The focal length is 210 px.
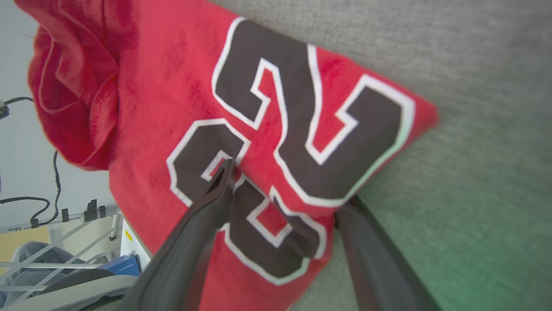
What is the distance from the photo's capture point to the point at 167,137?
0.12 metres

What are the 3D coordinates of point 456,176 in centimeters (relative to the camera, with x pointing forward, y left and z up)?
(5.8, -5.2, -0.6)

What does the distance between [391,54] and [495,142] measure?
3.6 centimetres

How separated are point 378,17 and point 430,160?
46 millimetres

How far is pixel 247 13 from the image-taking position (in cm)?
9.0

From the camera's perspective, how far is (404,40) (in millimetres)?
60

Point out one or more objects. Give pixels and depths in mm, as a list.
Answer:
- garment [163,87]: 122 mm

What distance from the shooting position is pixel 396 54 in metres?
0.06

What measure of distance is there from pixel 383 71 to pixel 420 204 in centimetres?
4.4

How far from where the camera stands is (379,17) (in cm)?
6.3

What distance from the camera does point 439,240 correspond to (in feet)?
0.21

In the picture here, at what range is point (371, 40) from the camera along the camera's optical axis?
0.07 metres

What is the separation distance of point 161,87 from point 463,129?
14.0 centimetres

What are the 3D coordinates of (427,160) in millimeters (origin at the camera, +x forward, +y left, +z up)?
(63, -46, -2)

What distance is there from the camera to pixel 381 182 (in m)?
0.07

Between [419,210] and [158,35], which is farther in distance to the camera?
[158,35]

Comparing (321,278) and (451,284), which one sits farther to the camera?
(321,278)

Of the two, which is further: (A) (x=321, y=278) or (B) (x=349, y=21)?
(A) (x=321, y=278)
